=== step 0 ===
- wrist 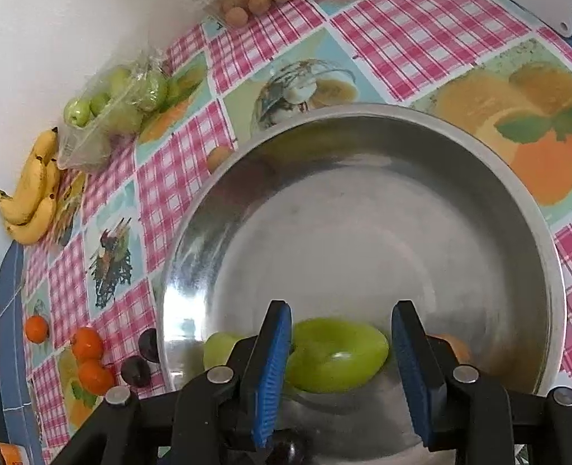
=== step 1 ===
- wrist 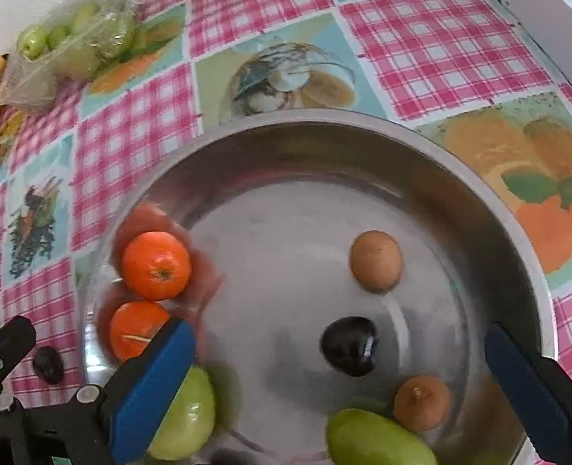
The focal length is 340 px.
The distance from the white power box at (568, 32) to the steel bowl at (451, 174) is 6 inches.
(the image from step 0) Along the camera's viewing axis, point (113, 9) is 14 inches out.
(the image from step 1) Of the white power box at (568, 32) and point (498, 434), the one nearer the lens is point (498, 434).
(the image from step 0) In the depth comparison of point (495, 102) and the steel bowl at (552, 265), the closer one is the steel bowl at (552, 265).
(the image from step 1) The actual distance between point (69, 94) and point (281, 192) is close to 11 inches.
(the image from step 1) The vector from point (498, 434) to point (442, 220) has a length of 4 inches.
